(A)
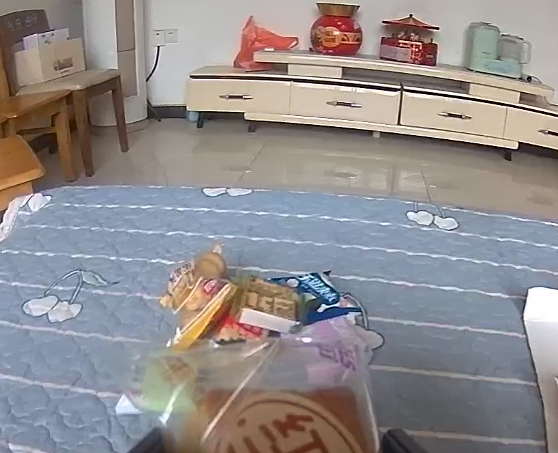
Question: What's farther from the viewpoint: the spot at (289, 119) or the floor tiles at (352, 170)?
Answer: the spot at (289, 119)

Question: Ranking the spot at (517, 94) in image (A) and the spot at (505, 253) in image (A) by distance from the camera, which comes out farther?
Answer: the spot at (517, 94) in image (A)

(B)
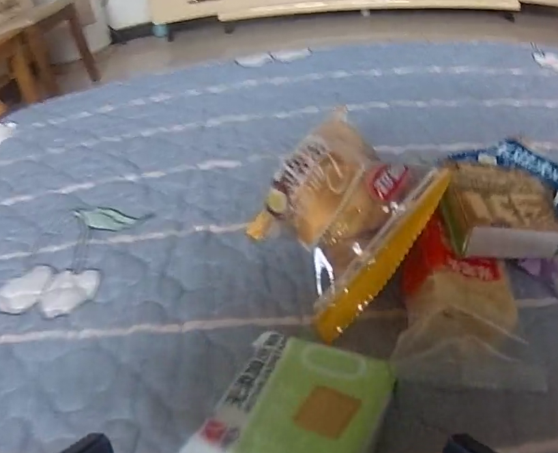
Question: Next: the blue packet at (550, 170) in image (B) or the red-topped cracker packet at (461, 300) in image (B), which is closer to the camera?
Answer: the red-topped cracker packet

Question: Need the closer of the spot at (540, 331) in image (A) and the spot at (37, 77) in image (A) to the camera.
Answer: the spot at (540, 331) in image (A)

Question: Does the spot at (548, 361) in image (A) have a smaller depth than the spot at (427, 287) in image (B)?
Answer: no

